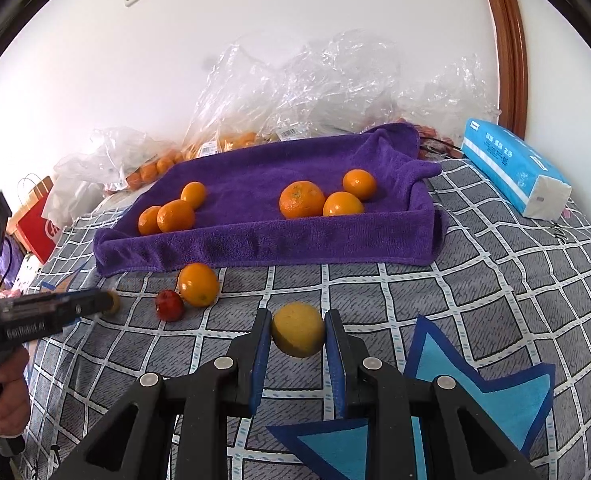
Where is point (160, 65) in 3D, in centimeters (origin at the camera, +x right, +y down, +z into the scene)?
(-30.5, -40.5, 39.6)

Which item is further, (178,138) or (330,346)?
(178,138)

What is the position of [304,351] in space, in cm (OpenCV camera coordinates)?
(0.4, 4.9, 10.1)

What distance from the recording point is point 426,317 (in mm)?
133

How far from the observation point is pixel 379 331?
13.4cm

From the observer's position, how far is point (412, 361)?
0.12 meters

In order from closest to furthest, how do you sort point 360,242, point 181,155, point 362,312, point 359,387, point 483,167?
point 359,387
point 362,312
point 360,242
point 483,167
point 181,155

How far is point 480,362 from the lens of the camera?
0.326ft

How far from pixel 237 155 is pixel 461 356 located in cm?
36.1

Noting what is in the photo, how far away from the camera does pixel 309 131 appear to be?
13.84 inches

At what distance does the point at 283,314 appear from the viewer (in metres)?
0.11

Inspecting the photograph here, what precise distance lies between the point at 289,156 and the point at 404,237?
228 millimetres

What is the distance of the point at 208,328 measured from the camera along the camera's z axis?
0.512ft

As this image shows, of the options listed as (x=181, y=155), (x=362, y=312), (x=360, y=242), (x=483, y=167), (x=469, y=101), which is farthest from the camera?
(x=181, y=155)

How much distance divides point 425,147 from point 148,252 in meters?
0.38

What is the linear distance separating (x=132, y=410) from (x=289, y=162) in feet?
1.10

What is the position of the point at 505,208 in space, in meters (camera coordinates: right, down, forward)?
(0.216, -0.037, 0.184)

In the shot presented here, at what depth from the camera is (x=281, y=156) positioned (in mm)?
342

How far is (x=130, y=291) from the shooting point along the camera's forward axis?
19.9cm

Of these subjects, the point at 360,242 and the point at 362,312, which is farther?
the point at 360,242

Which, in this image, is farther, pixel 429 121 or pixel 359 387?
pixel 429 121

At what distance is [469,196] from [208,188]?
334mm

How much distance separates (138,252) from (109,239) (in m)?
0.05
